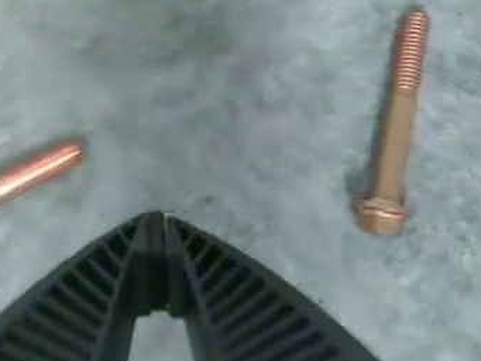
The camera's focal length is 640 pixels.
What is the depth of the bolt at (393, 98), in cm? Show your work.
Real span ~ 6.1 cm
Opposite edges: (378, 234), (403, 13)
Span in the image = sqrt((403 - 378)**2 + (234 - 13)**2) = 222 px
Distance = focal length * real span / span in the image = 640 * 6.1 / 222 = 17.6 cm
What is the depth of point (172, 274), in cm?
11.9
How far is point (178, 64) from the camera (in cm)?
17.9
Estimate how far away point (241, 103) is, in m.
0.18
